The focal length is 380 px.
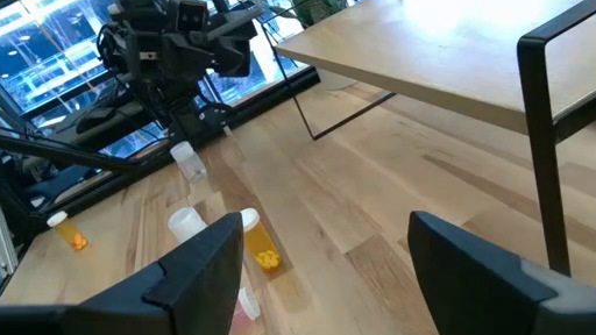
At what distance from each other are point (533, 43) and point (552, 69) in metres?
0.06

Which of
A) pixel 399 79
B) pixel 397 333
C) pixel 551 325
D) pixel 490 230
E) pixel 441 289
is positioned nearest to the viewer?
pixel 551 325

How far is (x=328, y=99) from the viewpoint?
2.206 ft

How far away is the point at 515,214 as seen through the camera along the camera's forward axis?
301 millimetres

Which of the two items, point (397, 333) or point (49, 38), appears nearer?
point (397, 333)

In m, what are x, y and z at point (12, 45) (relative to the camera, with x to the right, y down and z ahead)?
(-2.266, -0.964, 2.922)

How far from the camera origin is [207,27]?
1.825ft

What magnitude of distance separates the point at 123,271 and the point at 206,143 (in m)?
0.33

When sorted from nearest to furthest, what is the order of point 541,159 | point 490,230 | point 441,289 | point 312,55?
point 441,289
point 541,159
point 490,230
point 312,55

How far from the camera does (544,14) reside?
0.753 ft

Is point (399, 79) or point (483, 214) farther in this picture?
point (483, 214)

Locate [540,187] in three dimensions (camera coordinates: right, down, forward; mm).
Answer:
(104, 9, 161)

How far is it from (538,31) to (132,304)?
0.493 ft

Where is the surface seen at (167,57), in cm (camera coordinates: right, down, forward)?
(-18.0, -15.1, 51.3)

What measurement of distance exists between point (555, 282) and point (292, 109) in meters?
0.65

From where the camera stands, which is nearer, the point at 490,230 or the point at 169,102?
the point at 490,230

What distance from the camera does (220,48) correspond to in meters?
0.54

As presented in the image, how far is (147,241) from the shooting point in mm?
509

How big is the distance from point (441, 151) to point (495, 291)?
363 mm

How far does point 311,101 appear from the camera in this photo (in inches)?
27.45

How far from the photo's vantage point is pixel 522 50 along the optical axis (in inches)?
5.24

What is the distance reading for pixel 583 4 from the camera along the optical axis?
137 mm

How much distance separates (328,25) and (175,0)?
23.3cm
